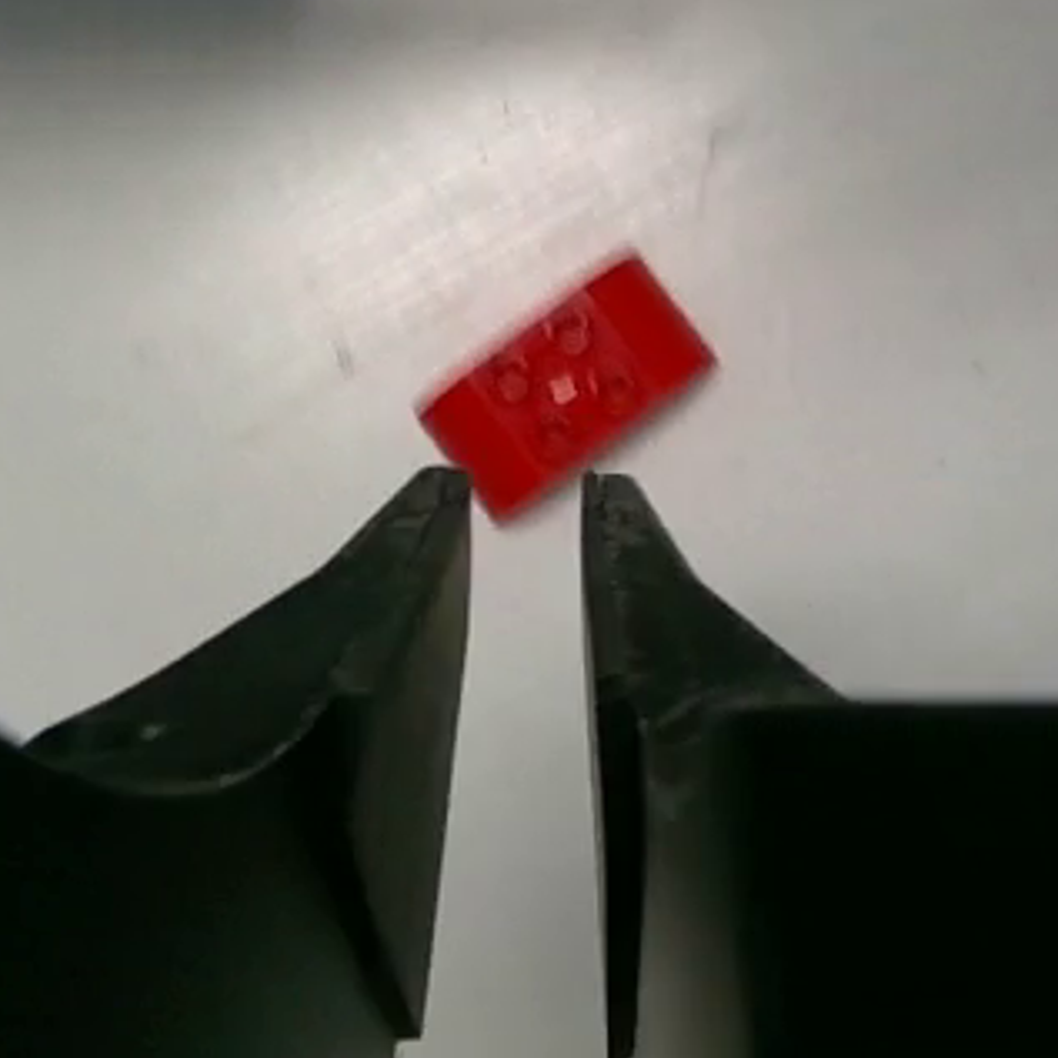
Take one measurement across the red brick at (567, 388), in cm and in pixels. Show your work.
Actual size ≈ 3.3 cm
Edges: (522, 328), (612, 448)
Size in pixels = √((612 - 522)² + (448 - 328)²) = 150 px
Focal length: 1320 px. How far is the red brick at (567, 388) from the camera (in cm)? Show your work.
Distance from the camera = focal length × actual size / size in pixels = 1320 × 3.3 / 150 = 29.0 cm
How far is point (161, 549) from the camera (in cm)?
30.2
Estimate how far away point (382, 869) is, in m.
0.083
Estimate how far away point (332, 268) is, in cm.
30.6
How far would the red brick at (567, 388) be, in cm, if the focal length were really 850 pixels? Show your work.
Distance from the camera = focal length × actual size / size in pixels = 850 × 3.3 / 150 = 18.7 cm
